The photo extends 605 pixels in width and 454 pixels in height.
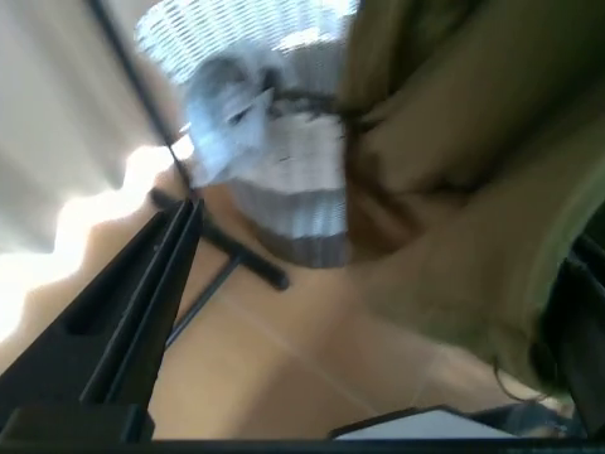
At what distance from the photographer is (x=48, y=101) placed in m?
0.73

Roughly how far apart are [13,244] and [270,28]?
0.65 meters

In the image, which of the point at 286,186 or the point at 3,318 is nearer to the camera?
the point at 286,186

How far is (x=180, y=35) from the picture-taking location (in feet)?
2.12

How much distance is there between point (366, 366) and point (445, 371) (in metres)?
0.15

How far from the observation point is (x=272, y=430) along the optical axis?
71.9 centimetres

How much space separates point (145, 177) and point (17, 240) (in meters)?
0.29

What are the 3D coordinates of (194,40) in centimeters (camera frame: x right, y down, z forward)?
(-17.3, -30.0, 66.4)

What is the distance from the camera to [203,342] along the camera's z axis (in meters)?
0.80

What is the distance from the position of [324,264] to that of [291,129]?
0.37 metres

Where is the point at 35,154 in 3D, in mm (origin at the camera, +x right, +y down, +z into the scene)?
(-490, -134, 769)

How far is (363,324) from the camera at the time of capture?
0.79 m

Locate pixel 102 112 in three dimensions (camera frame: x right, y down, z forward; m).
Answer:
(-0.401, -0.230, 0.837)

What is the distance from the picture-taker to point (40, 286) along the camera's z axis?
86.3 cm

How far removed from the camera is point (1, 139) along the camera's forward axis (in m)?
0.71

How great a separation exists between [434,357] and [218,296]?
0.44 meters

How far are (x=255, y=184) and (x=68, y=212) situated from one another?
0.53m

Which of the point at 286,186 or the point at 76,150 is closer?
the point at 286,186

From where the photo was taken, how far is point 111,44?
2.503ft

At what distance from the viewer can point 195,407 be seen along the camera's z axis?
744 mm
